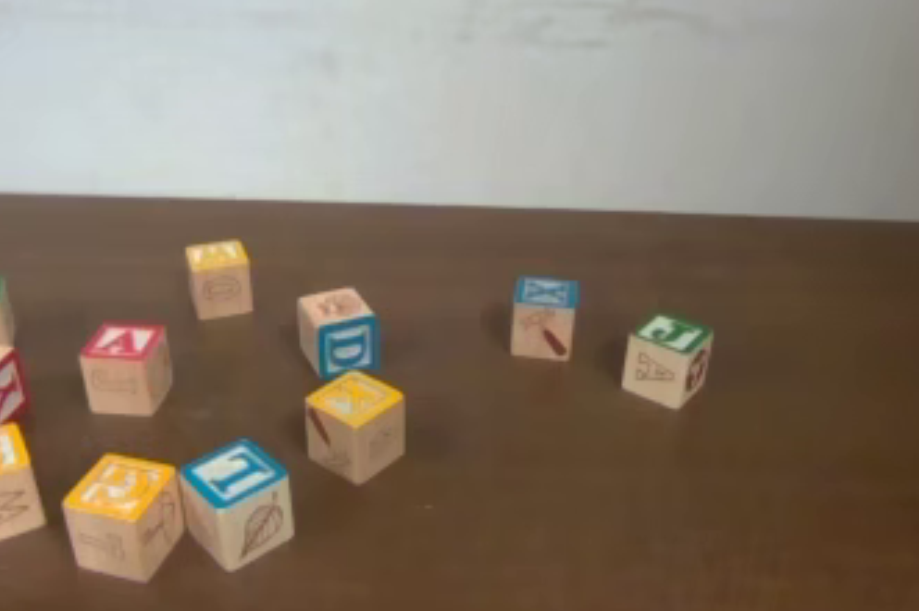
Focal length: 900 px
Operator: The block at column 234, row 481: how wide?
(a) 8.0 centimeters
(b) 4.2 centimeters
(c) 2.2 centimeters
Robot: (b) 4.2 centimeters
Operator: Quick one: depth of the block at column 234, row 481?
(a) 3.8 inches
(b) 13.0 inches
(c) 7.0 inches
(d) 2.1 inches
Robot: (b) 13.0 inches
